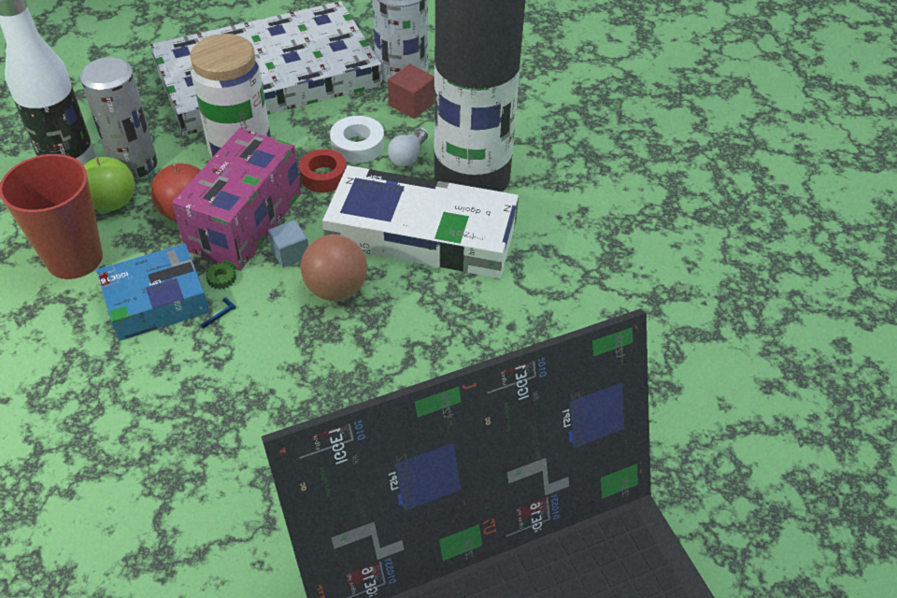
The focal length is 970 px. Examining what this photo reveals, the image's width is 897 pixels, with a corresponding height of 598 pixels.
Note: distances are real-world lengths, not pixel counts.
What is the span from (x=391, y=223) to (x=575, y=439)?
0.339 m

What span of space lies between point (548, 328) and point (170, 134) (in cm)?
51.9

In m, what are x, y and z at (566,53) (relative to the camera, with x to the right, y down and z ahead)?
(0.155, -0.321, 1.268)

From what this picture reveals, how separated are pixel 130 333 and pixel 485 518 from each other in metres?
0.408

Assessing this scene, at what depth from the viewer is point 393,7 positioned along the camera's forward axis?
1128mm

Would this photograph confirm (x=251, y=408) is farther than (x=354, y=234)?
No

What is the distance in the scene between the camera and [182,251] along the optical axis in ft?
3.237

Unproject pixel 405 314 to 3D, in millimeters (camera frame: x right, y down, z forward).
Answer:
(-43, 16, 979)

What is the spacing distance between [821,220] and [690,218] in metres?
0.146

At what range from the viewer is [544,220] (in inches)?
42.09

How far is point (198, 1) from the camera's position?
133.4 cm

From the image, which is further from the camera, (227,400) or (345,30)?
(345,30)

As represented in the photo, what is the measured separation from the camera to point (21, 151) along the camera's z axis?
1129mm

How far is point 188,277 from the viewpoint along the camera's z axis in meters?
0.965

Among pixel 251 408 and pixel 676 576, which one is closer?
pixel 676 576

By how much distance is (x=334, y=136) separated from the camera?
1.125 m

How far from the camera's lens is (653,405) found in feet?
2.991
